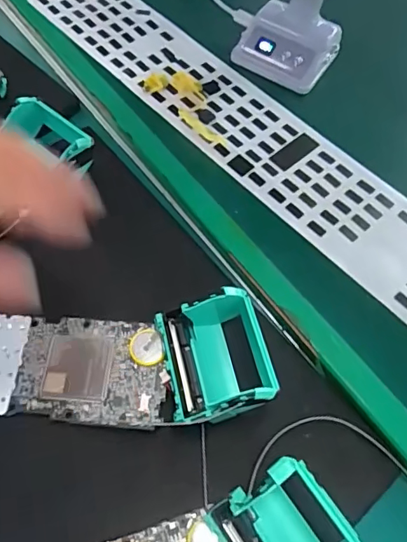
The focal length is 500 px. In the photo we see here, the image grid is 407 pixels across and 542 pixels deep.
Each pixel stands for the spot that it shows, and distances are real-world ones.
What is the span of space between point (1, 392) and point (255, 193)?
9.17 inches

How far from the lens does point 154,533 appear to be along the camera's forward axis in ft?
0.946

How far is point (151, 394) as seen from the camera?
315mm

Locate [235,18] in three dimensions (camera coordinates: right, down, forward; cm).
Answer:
(3.0, -23.6, 45.7)

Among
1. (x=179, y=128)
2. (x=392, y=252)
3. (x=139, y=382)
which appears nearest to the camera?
(x=139, y=382)

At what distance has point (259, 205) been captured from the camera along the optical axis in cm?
39.2

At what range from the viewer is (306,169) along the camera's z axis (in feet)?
1.345

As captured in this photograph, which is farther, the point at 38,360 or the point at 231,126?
the point at 231,126

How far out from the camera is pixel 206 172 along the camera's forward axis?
412 mm

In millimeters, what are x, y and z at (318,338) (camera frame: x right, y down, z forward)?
(77, 45, 351)

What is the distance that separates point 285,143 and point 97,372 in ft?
0.793

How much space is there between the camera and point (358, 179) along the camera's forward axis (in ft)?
1.348

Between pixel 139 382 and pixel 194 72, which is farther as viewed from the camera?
pixel 194 72

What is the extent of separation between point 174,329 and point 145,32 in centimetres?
30.9

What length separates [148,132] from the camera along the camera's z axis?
1.397 ft

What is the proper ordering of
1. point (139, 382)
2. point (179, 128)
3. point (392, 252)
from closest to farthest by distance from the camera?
point (139, 382) < point (392, 252) < point (179, 128)

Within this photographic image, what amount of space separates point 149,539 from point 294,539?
0.256 feet

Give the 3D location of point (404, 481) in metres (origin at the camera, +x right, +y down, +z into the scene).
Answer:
(0.120, 0.126, 0.322)

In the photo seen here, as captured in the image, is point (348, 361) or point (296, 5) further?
point (296, 5)

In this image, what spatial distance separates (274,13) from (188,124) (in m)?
0.133

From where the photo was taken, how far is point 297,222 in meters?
0.387

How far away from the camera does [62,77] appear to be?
454 mm

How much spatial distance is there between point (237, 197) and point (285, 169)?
0.049 metres
